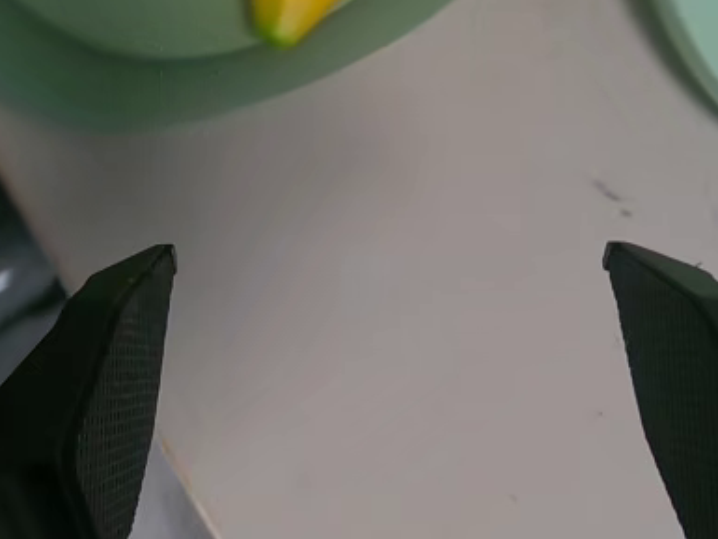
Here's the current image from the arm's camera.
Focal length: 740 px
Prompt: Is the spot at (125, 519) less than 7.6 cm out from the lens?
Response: nope

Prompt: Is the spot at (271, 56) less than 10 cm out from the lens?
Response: nope

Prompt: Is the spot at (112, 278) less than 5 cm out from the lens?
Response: nope

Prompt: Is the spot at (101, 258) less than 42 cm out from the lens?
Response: yep

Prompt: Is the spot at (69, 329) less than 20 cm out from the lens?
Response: yep

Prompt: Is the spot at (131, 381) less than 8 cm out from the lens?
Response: nope

